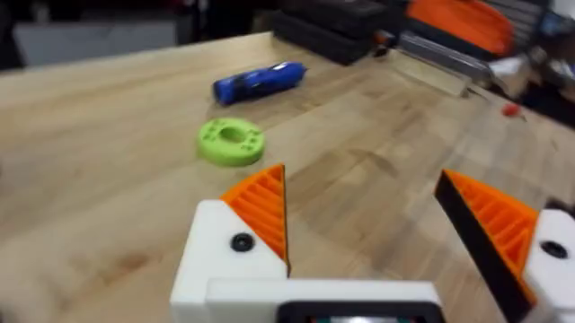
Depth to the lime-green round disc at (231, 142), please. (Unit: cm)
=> 46.5 cm
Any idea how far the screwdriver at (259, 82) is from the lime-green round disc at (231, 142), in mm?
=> 149 mm
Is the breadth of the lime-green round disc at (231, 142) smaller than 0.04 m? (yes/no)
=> No
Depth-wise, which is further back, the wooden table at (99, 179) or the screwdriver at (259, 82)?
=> The screwdriver
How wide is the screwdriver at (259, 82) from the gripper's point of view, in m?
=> 0.048 m
